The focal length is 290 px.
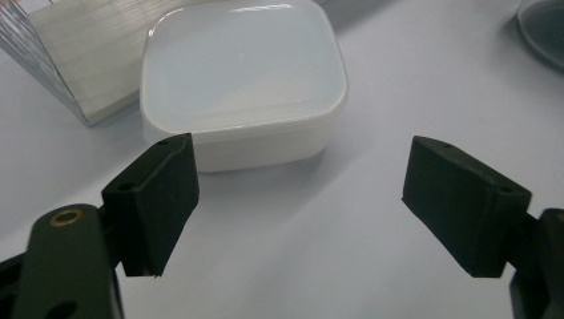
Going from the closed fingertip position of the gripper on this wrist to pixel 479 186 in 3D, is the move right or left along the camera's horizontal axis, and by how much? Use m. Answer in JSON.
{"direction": "right", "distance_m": 0.041}

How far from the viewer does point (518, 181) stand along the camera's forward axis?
0.209 metres

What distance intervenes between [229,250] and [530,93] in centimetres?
28.1

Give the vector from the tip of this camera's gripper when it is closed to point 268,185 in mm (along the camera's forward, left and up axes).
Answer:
(94, 20, -12)

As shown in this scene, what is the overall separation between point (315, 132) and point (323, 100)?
2.1cm

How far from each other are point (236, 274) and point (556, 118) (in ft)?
0.921

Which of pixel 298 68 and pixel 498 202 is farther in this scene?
pixel 298 68

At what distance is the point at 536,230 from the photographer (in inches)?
2.65

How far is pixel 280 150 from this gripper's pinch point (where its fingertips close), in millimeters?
77

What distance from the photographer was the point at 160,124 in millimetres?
160

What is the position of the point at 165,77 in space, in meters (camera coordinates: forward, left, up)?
(0.174, 0.070, 0.049)

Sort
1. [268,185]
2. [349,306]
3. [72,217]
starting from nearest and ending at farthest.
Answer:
[72,217]
[349,306]
[268,185]

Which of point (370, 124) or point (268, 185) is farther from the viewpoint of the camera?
point (370, 124)

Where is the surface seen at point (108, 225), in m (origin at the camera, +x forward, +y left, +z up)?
(0.073, 0.044, -0.017)

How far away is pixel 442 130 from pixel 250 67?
0.160 meters

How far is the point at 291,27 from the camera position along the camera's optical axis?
192mm

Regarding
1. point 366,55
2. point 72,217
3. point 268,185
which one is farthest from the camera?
point 366,55

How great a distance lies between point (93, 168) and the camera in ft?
0.697

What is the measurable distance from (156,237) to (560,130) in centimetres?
30.3

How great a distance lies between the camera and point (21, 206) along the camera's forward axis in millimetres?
198

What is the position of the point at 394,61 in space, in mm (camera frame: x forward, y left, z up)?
(264, -105, 90)

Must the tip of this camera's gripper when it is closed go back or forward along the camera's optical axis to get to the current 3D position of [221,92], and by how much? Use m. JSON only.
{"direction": "forward", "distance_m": 0.056}

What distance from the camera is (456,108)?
240 mm

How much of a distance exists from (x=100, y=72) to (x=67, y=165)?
83 millimetres

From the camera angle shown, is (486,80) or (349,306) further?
(486,80)

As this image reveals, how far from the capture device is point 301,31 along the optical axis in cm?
19.0

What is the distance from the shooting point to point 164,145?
95mm
